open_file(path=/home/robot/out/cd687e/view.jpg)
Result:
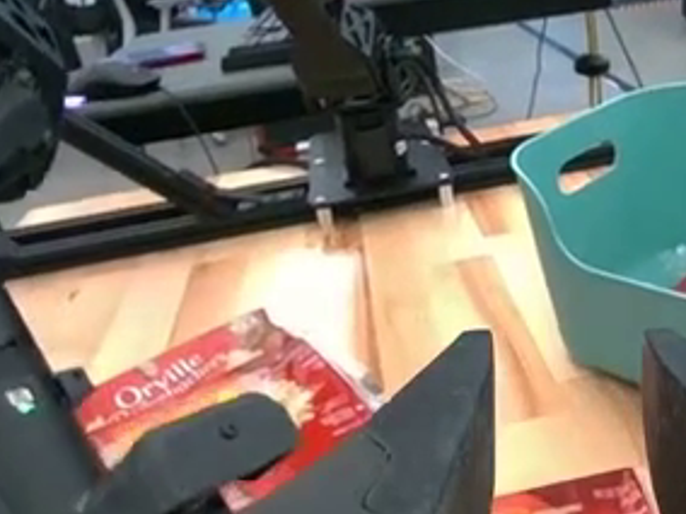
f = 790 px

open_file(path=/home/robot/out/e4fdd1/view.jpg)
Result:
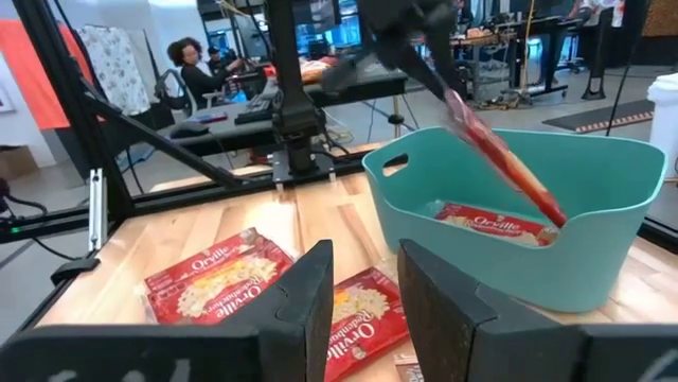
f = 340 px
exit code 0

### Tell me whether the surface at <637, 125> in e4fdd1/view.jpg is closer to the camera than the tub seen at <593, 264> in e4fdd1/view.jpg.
Nope

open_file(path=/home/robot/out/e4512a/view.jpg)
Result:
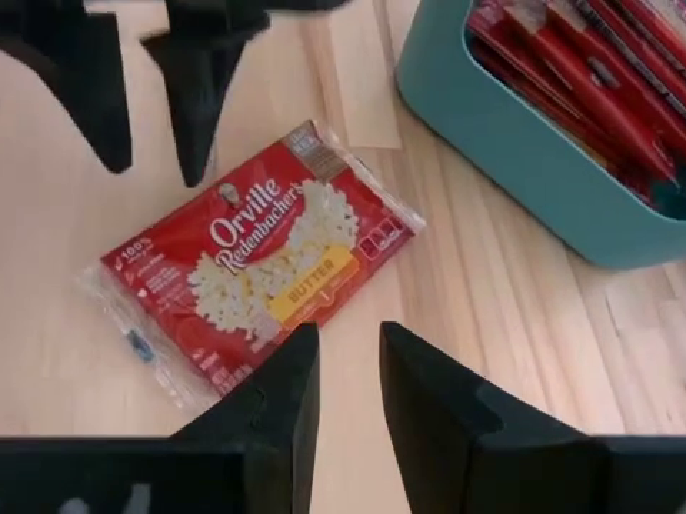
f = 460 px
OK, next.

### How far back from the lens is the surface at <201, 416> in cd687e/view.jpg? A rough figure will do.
23 cm

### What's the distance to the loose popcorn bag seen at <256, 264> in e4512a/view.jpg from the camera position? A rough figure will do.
27 cm

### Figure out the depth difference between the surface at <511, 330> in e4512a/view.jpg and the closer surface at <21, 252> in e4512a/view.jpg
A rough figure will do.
8 cm

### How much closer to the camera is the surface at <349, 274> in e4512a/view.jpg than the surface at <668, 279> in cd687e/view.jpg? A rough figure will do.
17 cm

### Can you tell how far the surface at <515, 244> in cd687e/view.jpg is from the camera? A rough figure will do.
58 cm

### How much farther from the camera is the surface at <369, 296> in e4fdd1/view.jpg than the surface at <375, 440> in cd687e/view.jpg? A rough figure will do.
28 cm

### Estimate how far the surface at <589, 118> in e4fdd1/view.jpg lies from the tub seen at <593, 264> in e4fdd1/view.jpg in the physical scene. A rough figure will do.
357 cm

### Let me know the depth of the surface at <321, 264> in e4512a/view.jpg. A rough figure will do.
28 cm

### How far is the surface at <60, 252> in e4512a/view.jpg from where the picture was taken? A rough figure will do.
24 cm

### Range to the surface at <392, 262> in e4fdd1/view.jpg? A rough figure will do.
42 cm

